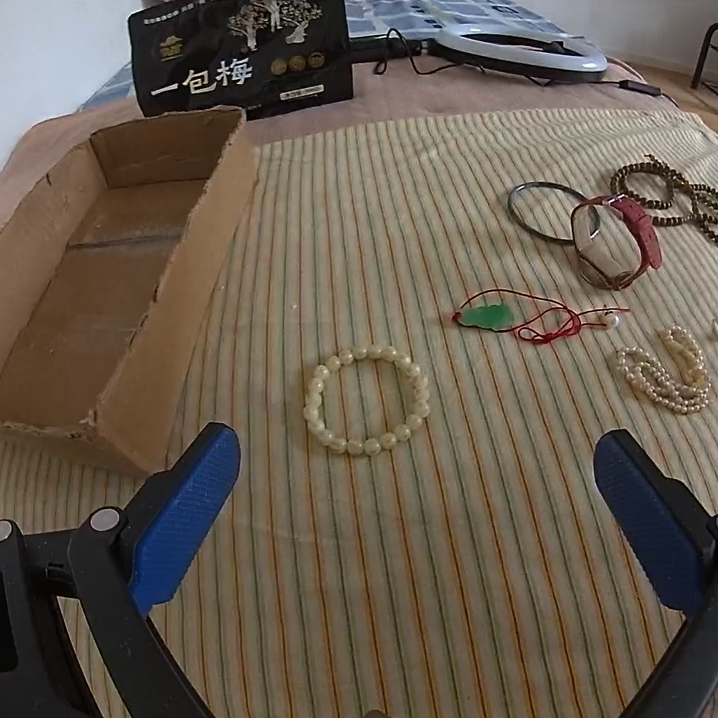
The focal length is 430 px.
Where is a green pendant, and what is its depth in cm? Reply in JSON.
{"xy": [486, 316], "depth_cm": 23.5}
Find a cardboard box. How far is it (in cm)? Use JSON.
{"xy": [82, 300], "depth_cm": 23.4}
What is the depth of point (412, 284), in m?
0.251
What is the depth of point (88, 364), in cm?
20.3
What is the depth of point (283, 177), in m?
0.323
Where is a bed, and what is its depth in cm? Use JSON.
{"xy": [481, 566], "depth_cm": 15.5}
